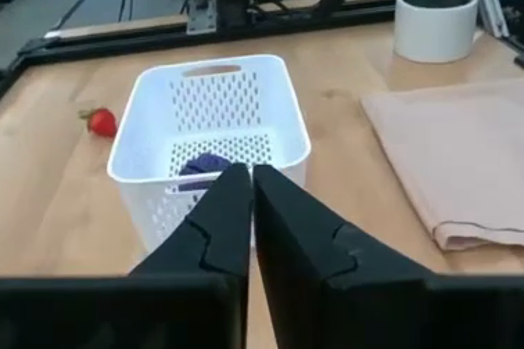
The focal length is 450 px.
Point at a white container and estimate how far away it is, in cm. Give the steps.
Position in the image: (433, 29)
Edge pixels: (396, 23), (474, 28)
Size in the image = √((474 - 396)² + (28 - 23)²) = 78 px
True size ≈ 9.6 cm
Depth = focal length × true size / size in the image = 450 × 9.6 / 78 = 55.4 cm
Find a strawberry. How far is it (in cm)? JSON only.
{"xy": [100, 118], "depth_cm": 53.5}
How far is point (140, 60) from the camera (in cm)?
73.3
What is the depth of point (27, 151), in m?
0.532
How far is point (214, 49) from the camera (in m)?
0.730
